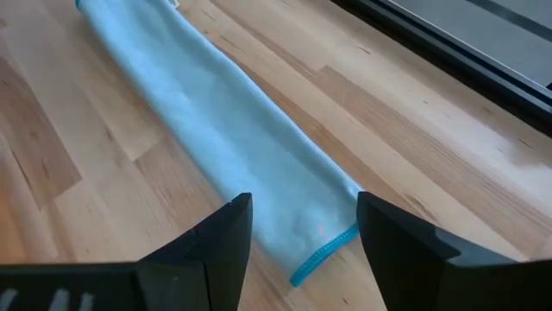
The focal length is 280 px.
Looking at the image, is the light blue towel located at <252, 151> situated on the gripper's left or right?
Left.
How far left or right should I steer the arm to line up with the blue hem located at <348, 236>?
0.040 metres to the right.
Does the hand have to go higher or lower in its camera image to point at the blue hem located at <348, 236>?
Down.
Quick check: fingertips to the blue hem located at <348, 236>, along the approach axis, how far?
0.084 metres.
